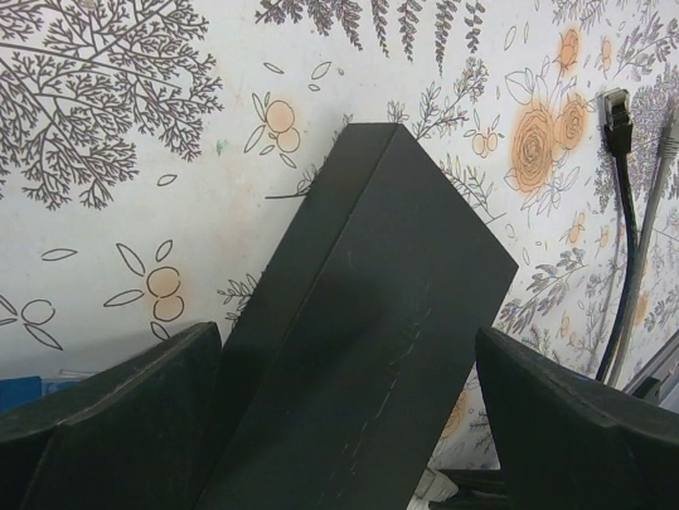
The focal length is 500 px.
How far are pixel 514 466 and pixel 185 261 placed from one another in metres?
0.102

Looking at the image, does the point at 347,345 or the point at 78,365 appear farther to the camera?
the point at 347,345

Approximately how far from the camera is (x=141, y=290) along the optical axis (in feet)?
0.447

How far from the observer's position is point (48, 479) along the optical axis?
0.222ft

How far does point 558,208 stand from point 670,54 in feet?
0.559

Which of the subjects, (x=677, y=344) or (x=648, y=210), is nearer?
(x=648, y=210)

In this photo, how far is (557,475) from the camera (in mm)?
88

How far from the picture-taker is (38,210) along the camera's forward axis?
11.7cm

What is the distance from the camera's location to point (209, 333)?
0.143 meters

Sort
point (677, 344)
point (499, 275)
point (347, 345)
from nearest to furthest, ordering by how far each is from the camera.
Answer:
point (347, 345), point (499, 275), point (677, 344)

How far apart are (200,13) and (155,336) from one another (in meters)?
0.089

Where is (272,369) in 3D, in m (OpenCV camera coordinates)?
(-0.018, 0.032, 0.135)

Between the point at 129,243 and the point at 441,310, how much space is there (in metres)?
0.107

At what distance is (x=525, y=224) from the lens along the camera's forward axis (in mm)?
261

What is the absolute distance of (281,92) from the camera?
15.3 centimetres

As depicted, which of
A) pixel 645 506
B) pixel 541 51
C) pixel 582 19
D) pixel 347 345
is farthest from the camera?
pixel 582 19

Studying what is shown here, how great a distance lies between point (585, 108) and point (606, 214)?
0.270ft

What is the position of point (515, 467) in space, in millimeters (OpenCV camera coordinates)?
(41, 49, 110)

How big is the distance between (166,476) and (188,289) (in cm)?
5.4

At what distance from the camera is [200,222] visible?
0.472ft

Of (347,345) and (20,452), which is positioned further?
(347,345)

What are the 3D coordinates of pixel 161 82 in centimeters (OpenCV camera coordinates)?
(-4.6, -4.5, 13.0)

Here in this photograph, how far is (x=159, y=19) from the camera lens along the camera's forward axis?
0.418 ft
